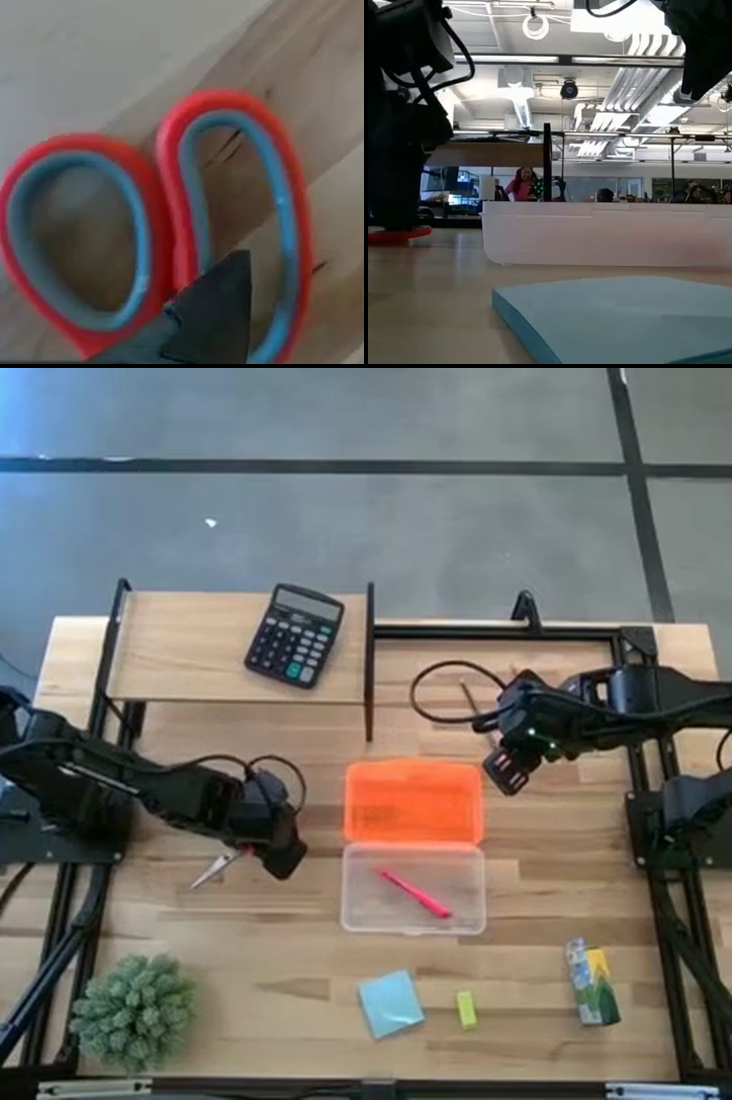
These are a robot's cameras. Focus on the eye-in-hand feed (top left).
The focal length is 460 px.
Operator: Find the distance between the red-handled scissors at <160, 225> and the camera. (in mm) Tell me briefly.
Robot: Close to 117 millimeters.
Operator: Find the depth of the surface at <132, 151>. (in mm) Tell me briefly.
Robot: The camera is 119 millimeters from the surface at <132, 151>.
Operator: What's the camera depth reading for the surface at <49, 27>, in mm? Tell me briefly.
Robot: Roughly 121 millimeters.
